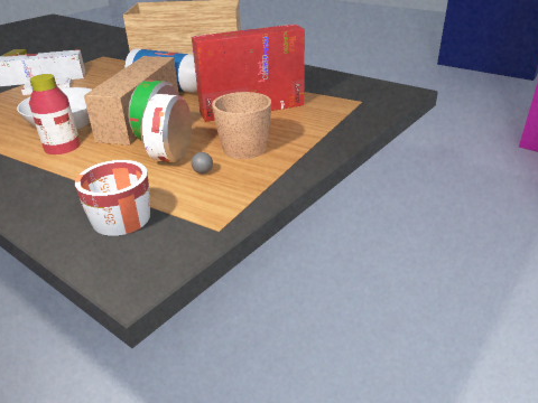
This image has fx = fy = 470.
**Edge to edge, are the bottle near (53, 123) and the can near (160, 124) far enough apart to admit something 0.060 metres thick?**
Yes

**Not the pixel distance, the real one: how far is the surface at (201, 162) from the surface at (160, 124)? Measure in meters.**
0.065

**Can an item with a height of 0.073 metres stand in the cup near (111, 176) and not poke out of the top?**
No

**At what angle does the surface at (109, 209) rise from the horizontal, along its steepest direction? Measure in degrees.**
86

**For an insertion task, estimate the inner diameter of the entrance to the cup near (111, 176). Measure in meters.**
0.062

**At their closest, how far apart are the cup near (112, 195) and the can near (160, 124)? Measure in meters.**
0.064

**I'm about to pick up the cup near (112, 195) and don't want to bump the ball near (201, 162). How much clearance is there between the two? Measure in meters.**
0.077

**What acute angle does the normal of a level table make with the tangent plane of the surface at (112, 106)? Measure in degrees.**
0

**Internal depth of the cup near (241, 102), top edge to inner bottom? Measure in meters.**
0.063

